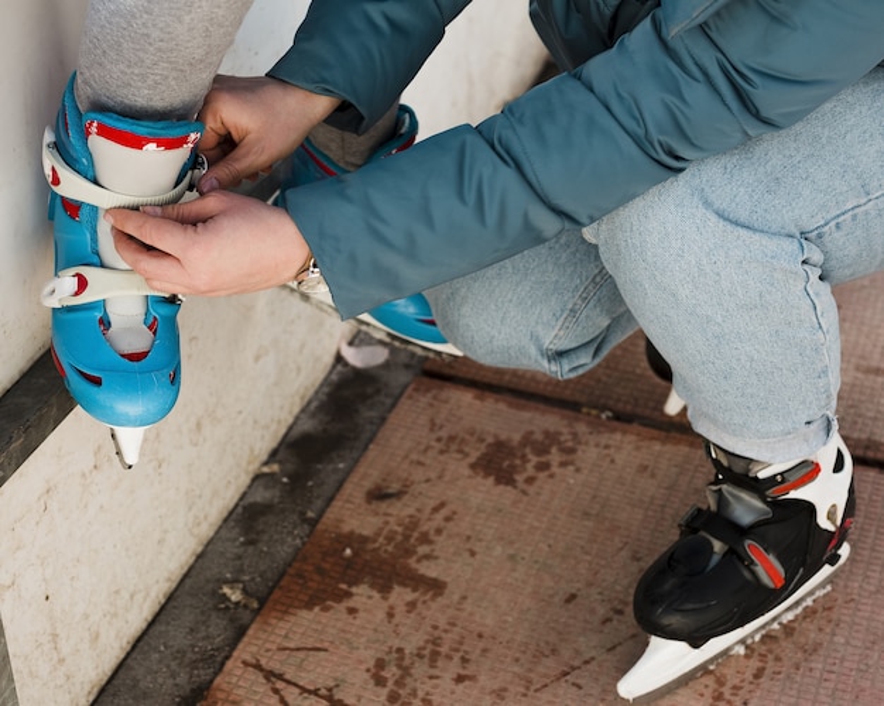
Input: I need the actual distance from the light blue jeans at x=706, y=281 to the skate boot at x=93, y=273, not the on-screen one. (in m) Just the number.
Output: 0.45
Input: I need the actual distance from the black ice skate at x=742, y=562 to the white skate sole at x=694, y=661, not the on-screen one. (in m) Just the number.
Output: 0.09
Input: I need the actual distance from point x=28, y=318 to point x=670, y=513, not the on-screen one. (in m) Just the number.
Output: 0.63
